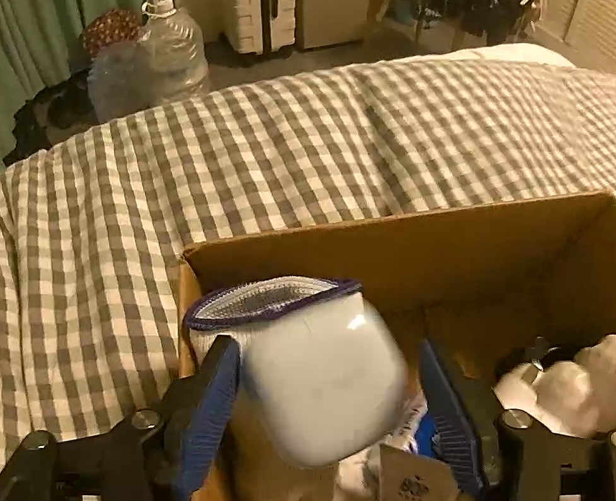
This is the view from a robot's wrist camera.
Where along the depth axis is the point at 131,311, counting from the camera?
0.22 m
Which has the larger distance to the camera, the point at 593,29 or the white glove seen at 281,482?
The point at 593,29
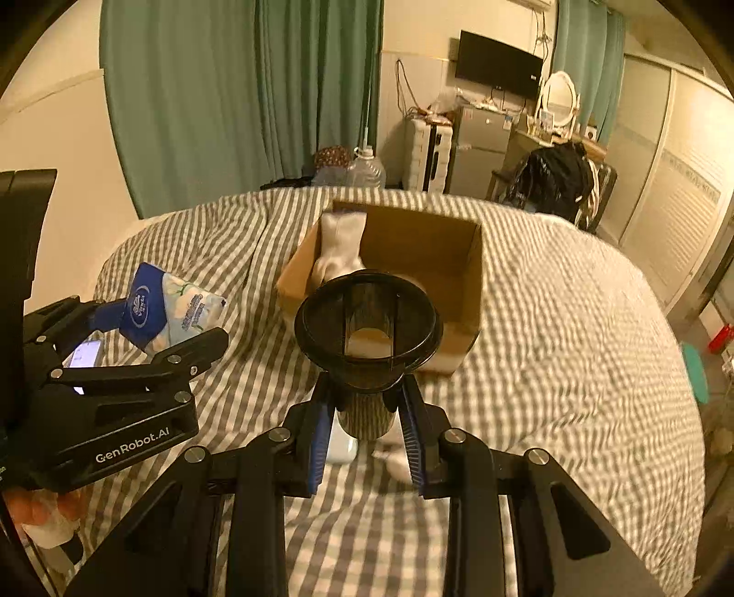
Where along the depth axis is the point at 324,405, counting from the camera?
0.09 m
Which has the larger distance to the camera, the point at 405,400 or the point at 515,427?
The point at 515,427
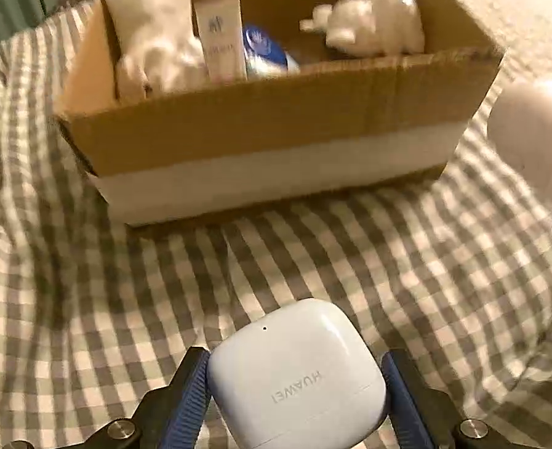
Where along the depth axis is the point at 17,106, counting from the camera?
0.28 m
Which has the larger distance to the camera, the open cardboard box seen at 285,134 or the pale blue Huawei earbud case seen at 298,386?
The open cardboard box
